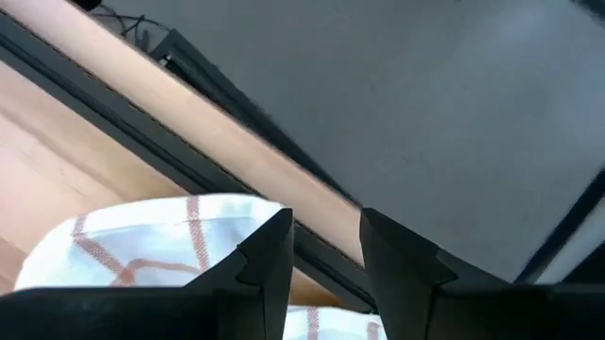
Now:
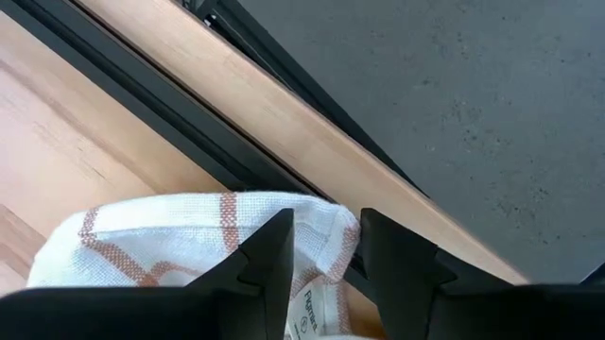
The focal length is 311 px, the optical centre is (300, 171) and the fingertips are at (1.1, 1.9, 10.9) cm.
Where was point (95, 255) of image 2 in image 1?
[83, 252]
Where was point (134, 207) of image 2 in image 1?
[120, 210]
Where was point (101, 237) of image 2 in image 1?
[90, 236]
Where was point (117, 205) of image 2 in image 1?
[104, 210]
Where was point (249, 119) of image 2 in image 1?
[207, 143]
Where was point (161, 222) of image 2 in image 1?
[141, 221]
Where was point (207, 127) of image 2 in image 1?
[175, 149]
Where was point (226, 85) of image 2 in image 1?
[189, 118]
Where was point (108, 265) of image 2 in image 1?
[93, 261]
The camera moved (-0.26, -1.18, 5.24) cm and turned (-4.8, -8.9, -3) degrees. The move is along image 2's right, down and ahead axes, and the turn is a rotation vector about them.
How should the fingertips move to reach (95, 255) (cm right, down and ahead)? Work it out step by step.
Match in image 1: (83, 252)
Lens distortion: small
With the camera's turn undone = (83, 252) rotated by (4.8, 8.9, 3) degrees = (148, 210)
Disparity in x = 148 - 95 = 53 px
Pixels from centre = 148 - 300 = -152 px
Depth = (focal length · move right - pixels from centre · move ahead) / disparity = (311 · (-0.26) - (-152) · 5.24) / 53 = (-80.86 - (-796.48)) / 53 = 715.62 / 53 = 13.5 cm
Right of the camera = (x - centre x) · depth / focal length = (95 - 300) · 13.5 / 311 = -8.9 cm
Down from the camera = (y - centre y) · depth / focal length = (255 - 171) · 13.5 / 311 = 3.6 cm
From the fingertips = (right, down, depth) - fingertips = (-8.9, 3.6, 13.5) - (1.1, 1.9, 10.9) = (-10.0, 1.7, 2.6) cm
Would closing now pinch that exact spot? no
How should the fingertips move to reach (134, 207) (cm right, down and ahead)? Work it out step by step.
Match in image 1: (120, 210)
Lens distortion: small
With the camera's turn undone = (120, 210) rotated by (4.8, 8.9, 3) degrees = (179, 174)
Disparity in x = 179 - 134 = 45 px
Pixels from centre = 179 - 300 = -121 px
Depth = (focal length · move right - pixels from centre · move ahead) / disparity = (311 · (-0.26) - (-121) · 5.24) / 45 = (-80.86 - (-634.04)) / 45 = 553.18 / 45 = 12.3 cm
Right of the camera = (x - centre x) · depth / focal length = (134 - 300) · 12.3 / 311 = -6.6 cm
Down from the camera = (y - centre y) · depth / focal length = (207 - 171) · 12.3 / 311 = 1.4 cm
From the fingertips = (right, down, depth) - fingertips = (-6.6, 1.4, 12.3) - (1.1, 1.9, 10.9) = (-7.7, -0.5, 1.4) cm
Would closing now pinch that exact spot? no
